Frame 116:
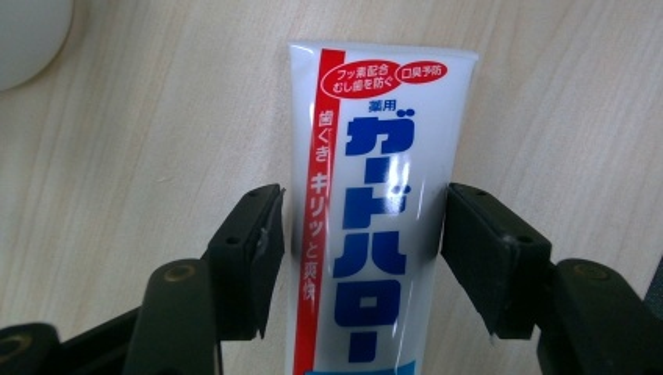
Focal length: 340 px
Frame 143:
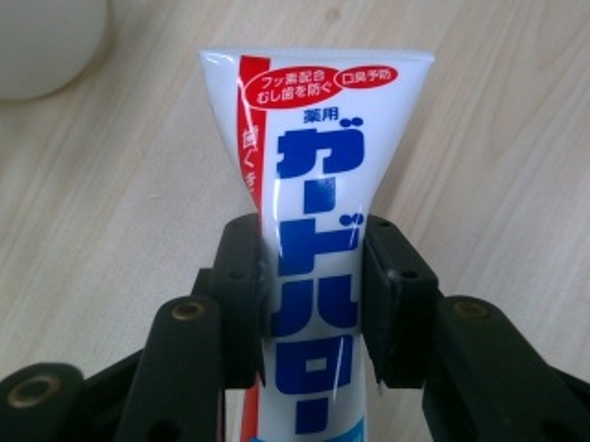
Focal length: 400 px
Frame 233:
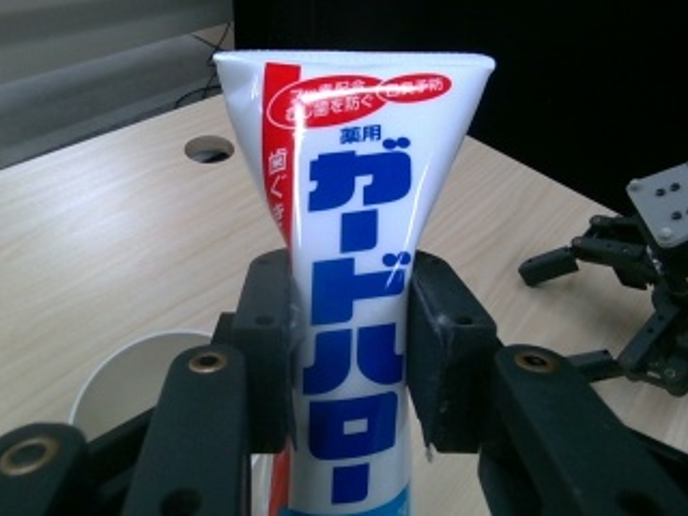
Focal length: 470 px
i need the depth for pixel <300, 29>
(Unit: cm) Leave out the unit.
130.8
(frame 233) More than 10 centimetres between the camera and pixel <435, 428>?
no
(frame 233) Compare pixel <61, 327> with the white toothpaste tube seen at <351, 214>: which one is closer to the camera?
white toothpaste tube seen at <351, 214>
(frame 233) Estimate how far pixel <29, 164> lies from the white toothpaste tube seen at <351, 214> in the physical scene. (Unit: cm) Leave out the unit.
43.1
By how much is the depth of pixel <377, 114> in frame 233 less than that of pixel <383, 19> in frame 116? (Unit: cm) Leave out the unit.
3.5
